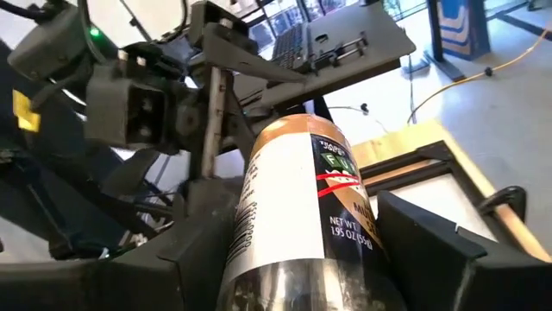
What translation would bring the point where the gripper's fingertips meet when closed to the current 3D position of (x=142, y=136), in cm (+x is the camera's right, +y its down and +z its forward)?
(-11.2, -3.3, 9.6)

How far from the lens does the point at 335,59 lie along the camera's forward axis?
0.858 meters

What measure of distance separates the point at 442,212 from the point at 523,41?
2.501m

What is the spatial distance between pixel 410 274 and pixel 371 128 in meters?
2.270

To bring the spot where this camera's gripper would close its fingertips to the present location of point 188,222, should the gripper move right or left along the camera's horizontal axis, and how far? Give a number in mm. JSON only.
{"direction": "left", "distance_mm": 36}

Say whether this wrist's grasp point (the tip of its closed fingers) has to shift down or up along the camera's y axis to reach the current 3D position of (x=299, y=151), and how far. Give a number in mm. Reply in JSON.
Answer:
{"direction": "up", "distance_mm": 20}

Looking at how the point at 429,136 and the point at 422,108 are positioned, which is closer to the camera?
the point at 429,136

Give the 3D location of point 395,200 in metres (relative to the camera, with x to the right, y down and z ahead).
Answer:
(0.039, 0.015, 0.096)

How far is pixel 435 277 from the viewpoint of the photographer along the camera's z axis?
0.070m

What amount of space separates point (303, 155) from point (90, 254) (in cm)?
91.4

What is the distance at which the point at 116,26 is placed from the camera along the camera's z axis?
9.538ft

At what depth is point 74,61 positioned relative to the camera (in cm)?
22.0

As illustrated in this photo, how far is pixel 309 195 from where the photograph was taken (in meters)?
0.092

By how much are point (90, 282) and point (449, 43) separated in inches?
115.96

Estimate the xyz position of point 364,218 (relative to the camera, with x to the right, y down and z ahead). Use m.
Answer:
(0.027, 0.020, 0.091)

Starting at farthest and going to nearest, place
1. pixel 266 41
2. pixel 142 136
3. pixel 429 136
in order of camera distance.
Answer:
1. pixel 266 41
2. pixel 429 136
3. pixel 142 136

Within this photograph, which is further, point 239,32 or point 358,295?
point 239,32

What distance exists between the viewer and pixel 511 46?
218.4 cm

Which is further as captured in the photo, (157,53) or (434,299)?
(157,53)

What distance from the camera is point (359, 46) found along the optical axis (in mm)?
837

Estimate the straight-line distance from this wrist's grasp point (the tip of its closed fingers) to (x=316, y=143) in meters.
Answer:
0.025

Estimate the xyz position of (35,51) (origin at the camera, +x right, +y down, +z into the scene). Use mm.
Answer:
(-190, -81, 215)

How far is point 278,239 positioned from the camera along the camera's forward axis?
0.080 m

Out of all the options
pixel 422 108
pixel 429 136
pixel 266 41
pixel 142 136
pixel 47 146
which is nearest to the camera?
pixel 142 136

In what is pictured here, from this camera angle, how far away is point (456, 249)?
2.47 inches

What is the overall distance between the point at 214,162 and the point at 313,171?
0.157 m

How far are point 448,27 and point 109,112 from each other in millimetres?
2821
